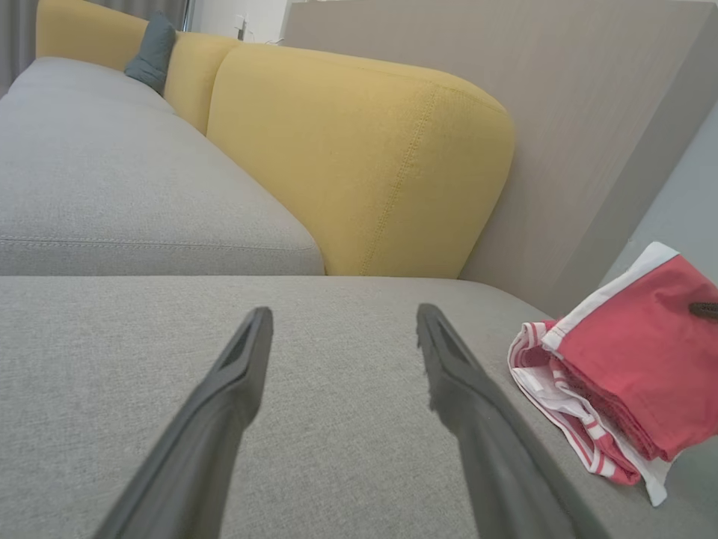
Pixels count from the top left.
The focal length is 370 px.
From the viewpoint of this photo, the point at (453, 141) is 62.2 centimetres away.
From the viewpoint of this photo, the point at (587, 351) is 32.5 centimetres away.
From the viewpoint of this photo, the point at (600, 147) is 66.6 centimetres away.
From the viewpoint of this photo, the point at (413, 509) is 20.1 centimetres away.
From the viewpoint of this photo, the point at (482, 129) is 65.1 centimetres away.
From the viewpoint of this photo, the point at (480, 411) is 7.0 centimetres away.
